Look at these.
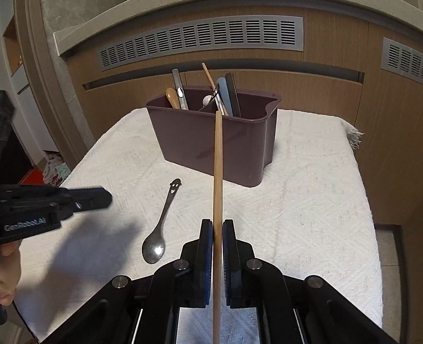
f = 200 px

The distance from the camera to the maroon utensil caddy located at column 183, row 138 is 27.8 cm.
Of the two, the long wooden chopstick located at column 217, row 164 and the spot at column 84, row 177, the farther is the spot at column 84, row 177.
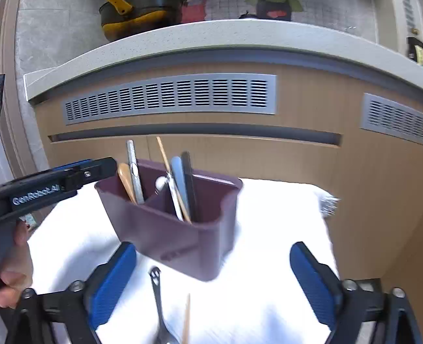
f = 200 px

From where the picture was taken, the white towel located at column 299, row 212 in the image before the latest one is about 22.6 cm away.
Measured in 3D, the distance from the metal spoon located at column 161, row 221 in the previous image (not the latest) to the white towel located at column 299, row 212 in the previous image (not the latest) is 17.7 cm.
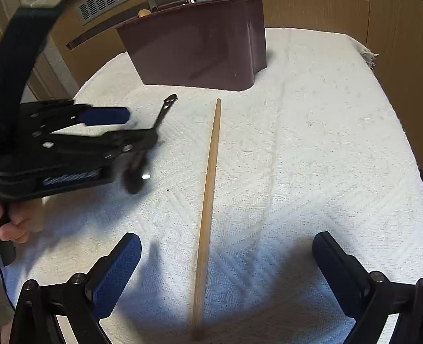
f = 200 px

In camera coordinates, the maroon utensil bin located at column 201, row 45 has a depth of 17.8 cm.
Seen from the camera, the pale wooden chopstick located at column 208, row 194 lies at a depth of 14.3 cm.
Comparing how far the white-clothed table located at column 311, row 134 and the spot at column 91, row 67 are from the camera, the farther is the spot at column 91, row 67.
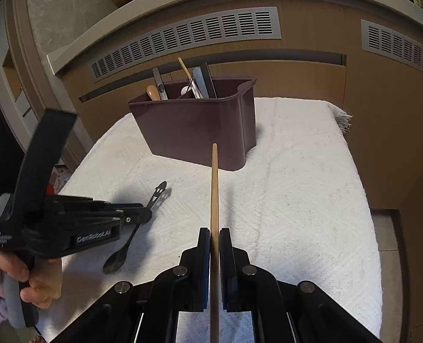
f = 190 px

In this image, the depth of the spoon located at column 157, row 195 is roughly 24.5 cm.
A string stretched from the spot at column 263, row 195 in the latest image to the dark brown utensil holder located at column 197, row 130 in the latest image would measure 11.2 cm.
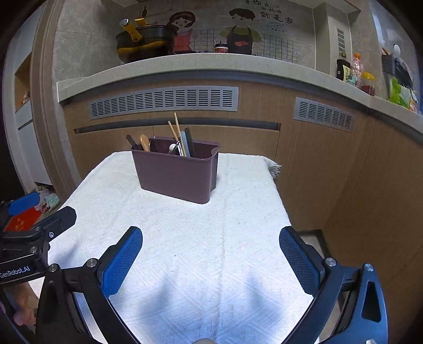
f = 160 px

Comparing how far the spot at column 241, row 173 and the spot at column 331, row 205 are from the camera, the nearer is the spot at column 241, row 173.
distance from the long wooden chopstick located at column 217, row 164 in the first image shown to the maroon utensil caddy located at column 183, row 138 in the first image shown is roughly 13.4 cm
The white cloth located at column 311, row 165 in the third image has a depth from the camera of 13.6 cm.
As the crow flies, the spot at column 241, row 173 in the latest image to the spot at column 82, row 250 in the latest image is 42.6 cm.
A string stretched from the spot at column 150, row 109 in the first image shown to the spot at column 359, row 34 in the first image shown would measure 44.9 cm.
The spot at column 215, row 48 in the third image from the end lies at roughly 17.5 cm from the camera.
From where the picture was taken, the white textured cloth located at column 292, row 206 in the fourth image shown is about 19.1 cm away.
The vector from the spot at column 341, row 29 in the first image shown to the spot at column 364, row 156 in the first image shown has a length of 34.3 cm.
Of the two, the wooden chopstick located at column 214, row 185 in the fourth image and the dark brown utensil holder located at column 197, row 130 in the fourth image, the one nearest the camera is the wooden chopstick.
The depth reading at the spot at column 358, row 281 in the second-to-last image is 11.1 cm.
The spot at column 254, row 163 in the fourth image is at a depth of 25.6 cm.
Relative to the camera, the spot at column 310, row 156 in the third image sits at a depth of 14.0 cm.
